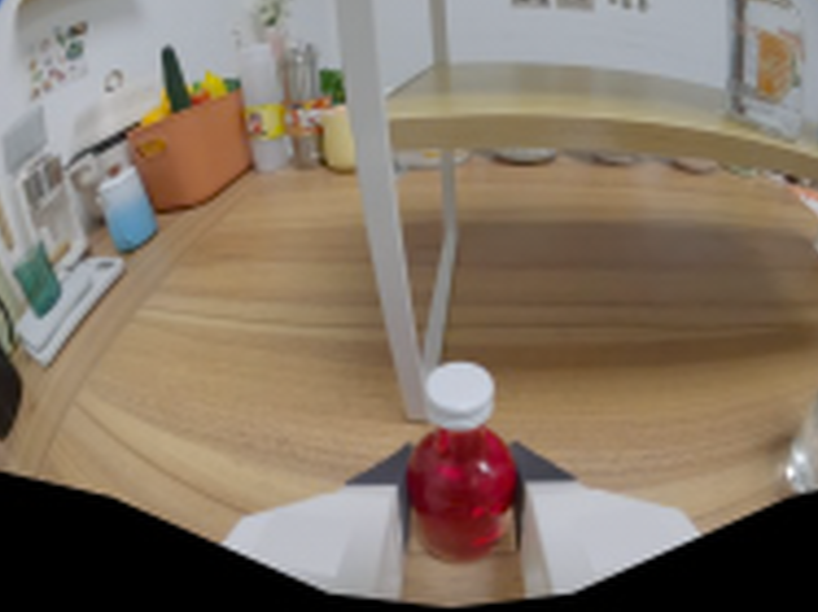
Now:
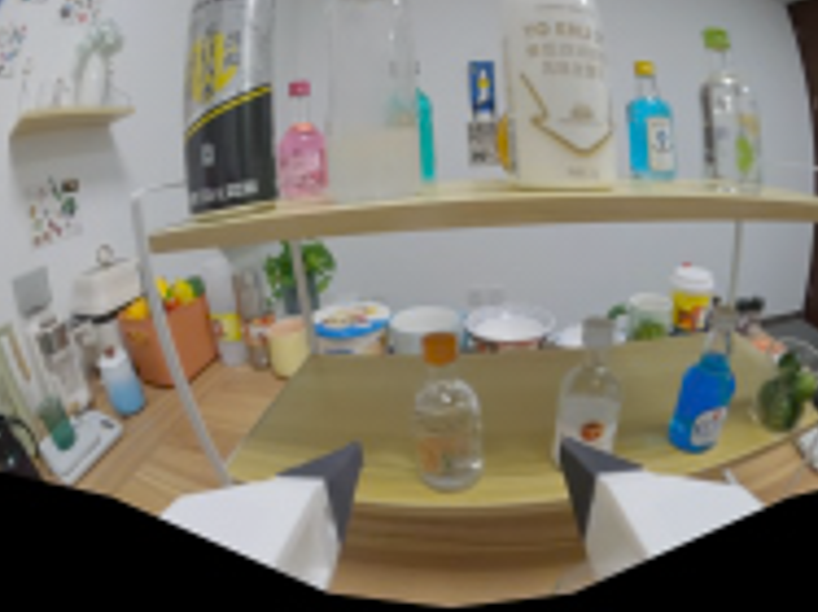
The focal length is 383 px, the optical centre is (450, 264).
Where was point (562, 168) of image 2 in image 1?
out of view
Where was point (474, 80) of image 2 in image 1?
out of view
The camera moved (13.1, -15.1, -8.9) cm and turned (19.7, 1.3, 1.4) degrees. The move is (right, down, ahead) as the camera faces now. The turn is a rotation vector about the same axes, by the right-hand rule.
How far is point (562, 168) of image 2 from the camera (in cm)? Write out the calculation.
Same point in image 1: out of view, so can't triangulate
Depth by eye ~ 15.6 cm
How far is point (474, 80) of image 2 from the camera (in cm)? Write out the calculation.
Same point in image 1: out of view, so can't triangulate
Depth by eye ~ 179.5 cm
